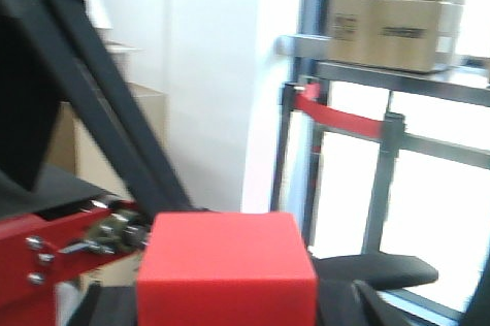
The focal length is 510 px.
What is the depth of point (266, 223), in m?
0.113
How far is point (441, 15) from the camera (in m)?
1.174
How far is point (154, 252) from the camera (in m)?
0.099
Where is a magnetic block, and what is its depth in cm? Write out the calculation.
Pixel: (225, 315)
Opposite edges: (137, 318), (316, 318)
Apparent size = 316 − 137 = 179 px
Actual size ≈ 3.2 cm
Depth = focal length × actual size / apparent size = 510 × 3.2 / 179 = 9.1 cm
